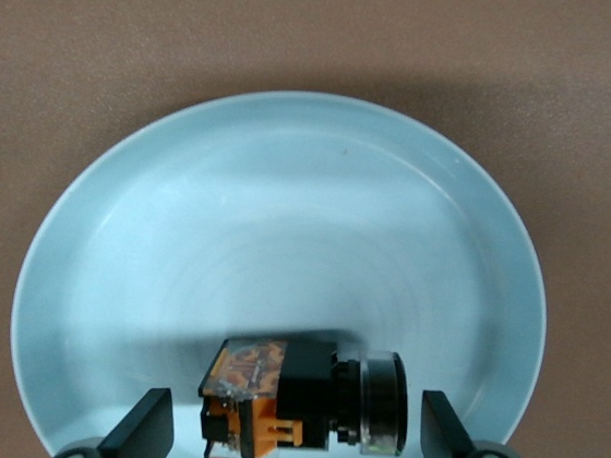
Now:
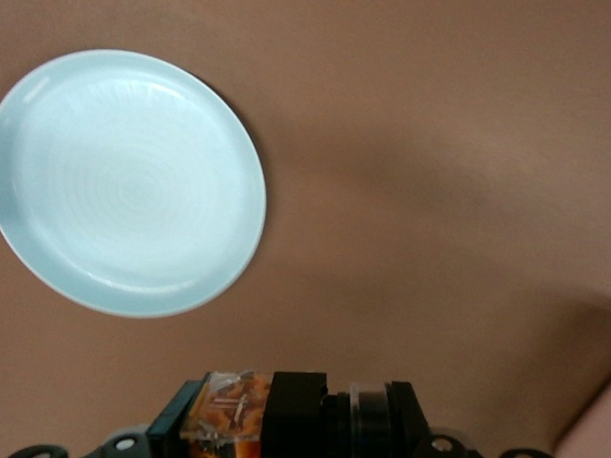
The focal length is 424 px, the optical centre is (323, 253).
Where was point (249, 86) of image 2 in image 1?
[454, 90]
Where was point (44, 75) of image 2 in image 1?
[80, 199]
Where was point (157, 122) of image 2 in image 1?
[302, 214]
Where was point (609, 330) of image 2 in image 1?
out of view
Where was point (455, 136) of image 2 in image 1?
out of view
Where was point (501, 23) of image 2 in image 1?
out of view
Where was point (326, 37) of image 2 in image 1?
out of view
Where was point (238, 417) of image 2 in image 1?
moved
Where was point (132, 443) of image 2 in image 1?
on the gripper
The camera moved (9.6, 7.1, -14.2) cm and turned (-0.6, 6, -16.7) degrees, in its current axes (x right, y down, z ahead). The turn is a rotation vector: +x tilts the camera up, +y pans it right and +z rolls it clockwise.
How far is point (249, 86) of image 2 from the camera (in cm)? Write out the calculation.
In image 1: (454, 90)
Lens distortion: small
Corrected for the turn = (454, 90) rotated by (0.6, -6, 16.7) degrees = (448, 127)
Shift in x = 448 − 249 = 199 px
Pixels from centre = 448 − 323 = 125 px
Depth = (focal length × move right − pixels from centre × move ahead) ÷ shift = (424 × 9.6 − 125 × (-14.2)) ÷ 199 = (4070.4 − (-1775)) ÷ 199 = 5845.4 ÷ 199 = 29.4 cm
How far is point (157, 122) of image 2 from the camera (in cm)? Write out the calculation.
In image 1: (302, 214)
Lens distortion: small
Corrected for the turn = (302, 214) rotated by (0.6, -6, 16.7) degrees = (271, 198)
Shift in x = 271 − 157 = 114 px
Pixels from centre = 271 − 323 = -52 px
Depth = (focal length × move right − pixels from centre × move ahead) ÷ shift = (424 × 9.6 − (-52) × (-14.2)) ÷ 114 = (4070.4 − 738.4) ÷ 114 = 3332 ÷ 114 = 29.2 cm
